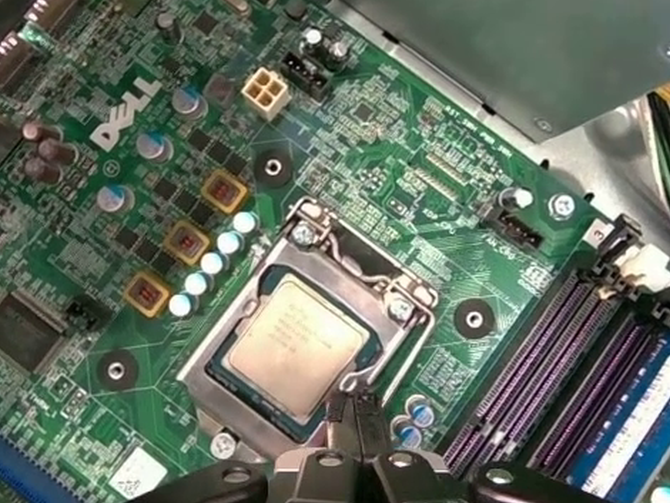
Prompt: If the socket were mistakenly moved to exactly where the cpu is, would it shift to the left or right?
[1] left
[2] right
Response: 1

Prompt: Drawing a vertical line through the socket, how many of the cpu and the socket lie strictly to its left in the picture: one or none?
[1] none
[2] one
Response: 2

